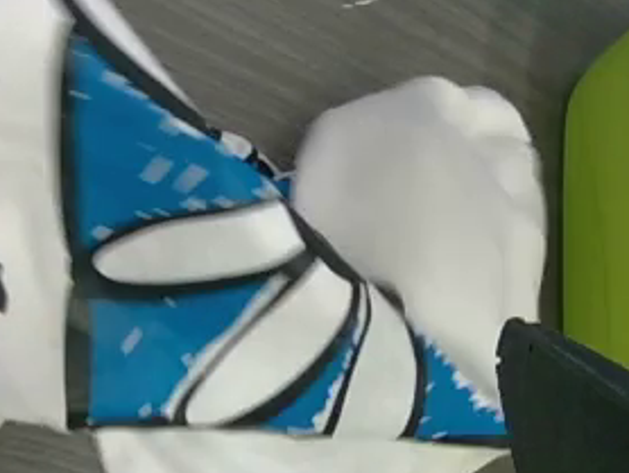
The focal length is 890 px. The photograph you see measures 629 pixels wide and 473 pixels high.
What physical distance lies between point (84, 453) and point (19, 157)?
112mm

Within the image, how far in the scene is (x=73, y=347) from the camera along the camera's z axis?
0.870 ft

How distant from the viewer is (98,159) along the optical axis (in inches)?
9.67

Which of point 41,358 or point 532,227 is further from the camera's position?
point 532,227

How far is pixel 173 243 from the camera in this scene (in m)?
0.258

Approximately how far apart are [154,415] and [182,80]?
14.0cm

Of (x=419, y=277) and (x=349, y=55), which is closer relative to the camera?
(x=419, y=277)

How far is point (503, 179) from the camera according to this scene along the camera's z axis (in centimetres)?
34.3

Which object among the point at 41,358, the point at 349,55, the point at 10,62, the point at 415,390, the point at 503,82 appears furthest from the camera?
the point at 503,82

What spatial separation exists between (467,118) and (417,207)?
0.049 meters

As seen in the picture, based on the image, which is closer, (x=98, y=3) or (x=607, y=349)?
(x=98, y=3)

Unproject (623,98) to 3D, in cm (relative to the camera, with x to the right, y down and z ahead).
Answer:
(14.2, -6.4, 41.9)

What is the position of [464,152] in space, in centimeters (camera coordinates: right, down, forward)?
(5.6, -3.2, 34.0)

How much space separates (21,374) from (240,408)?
0.068m

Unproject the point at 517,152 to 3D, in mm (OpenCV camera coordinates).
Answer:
(79, -33, 356)

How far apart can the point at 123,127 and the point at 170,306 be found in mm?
56

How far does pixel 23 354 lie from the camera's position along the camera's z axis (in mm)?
262

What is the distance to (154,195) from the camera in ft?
0.826

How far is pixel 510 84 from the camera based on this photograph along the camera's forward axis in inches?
17.99

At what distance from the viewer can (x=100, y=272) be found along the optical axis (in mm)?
259

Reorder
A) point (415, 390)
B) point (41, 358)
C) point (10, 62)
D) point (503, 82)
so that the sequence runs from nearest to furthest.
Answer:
point (10, 62), point (41, 358), point (415, 390), point (503, 82)

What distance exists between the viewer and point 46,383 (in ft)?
0.869

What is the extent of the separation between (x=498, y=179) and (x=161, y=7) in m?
0.149
